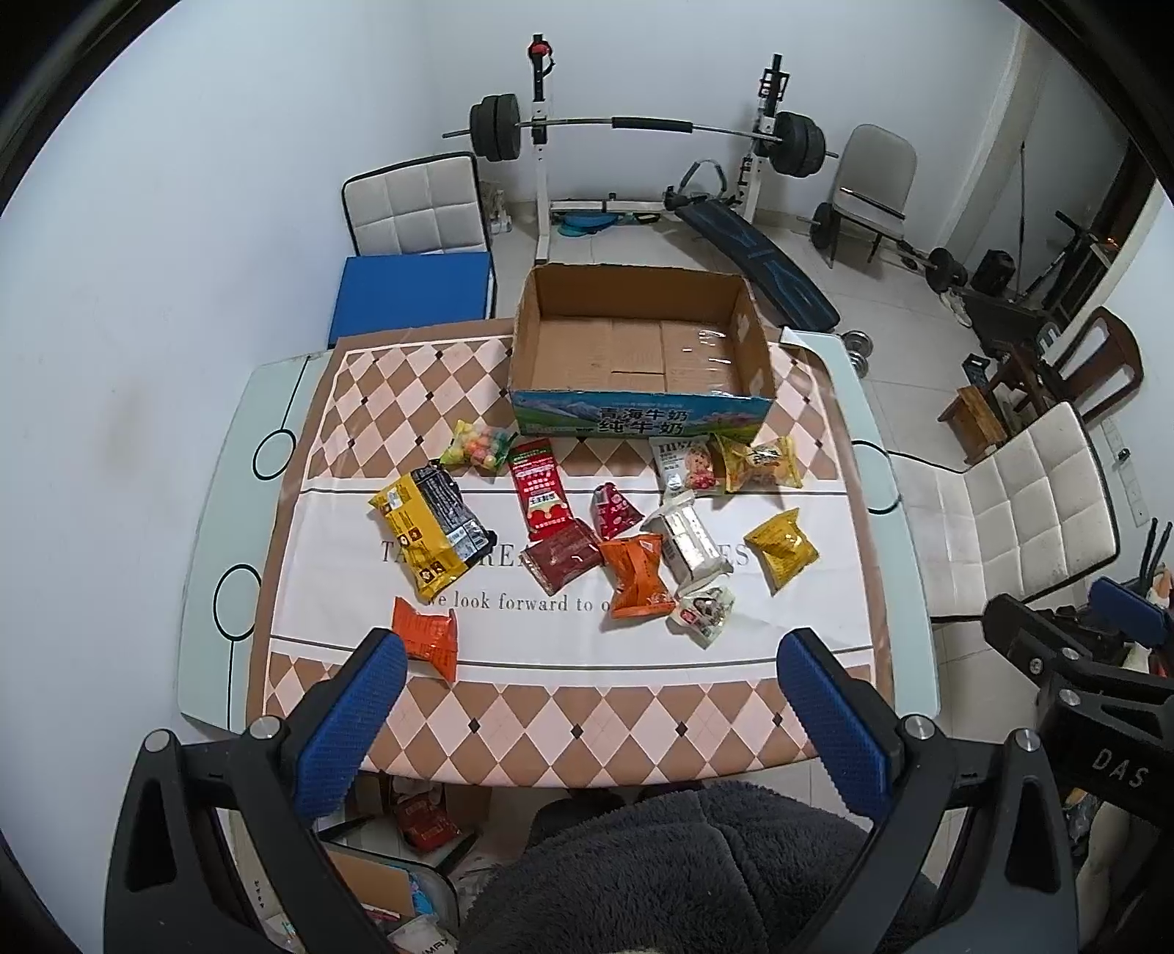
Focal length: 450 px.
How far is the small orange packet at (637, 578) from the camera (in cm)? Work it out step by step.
Physical span ≈ 9.3 cm
Opposite edges: (631, 537), (644, 616)
Span in the image = √((644 − 631)² + (616 − 537)²) = 80 px
Distance from the camera = focal length × physical span ÷ span in the image = 450 × 9.3 ÷ 80 = 52.3 cm
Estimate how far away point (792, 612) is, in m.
0.514
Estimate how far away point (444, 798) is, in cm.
92.5
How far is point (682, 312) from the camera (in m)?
0.695
